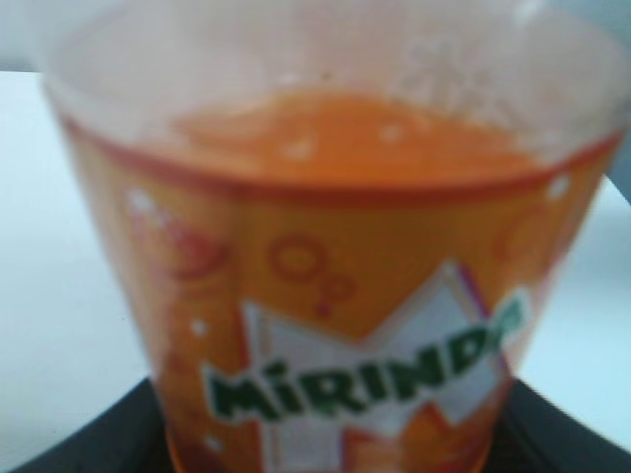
### How much distance separates the camera from the point at column 41, row 421? Use a full sentence.
The z-distance from the camera to the point at column 41, row 421 is 139 millimeters.

### between the point at column 572, row 373 and the point at column 611, row 252 which is further from camera
Use a full sentence.
Between the point at column 572, row 373 and the point at column 611, row 252, the greater distance from the camera belongs to the point at column 611, row 252.

### The point at column 55, row 311 and the point at column 47, row 211: which of them is farther from the lens? Use a full sentence.
Of the pair the point at column 55, row 311 and the point at column 47, row 211, the one farther out is the point at column 47, row 211.

### What's the camera depth reading for the point at column 40, row 304? Use a full sentence.
The point at column 40, row 304 has a depth from the camera of 170 millimeters.

### So how far away from us is the point at column 96, row 292 in this picture? Use a full sentence.
The scene depth at the point at column 96, row 292 is 177 millimeters.

### Not the pixel distance, the real one: how far is the point at column 55, row 311 from the point at column 96, row 292? Use a full sentence.
As the crow flies, the point at column 55, row 311 to the point at column 96, row 292 is 14 millimeters.

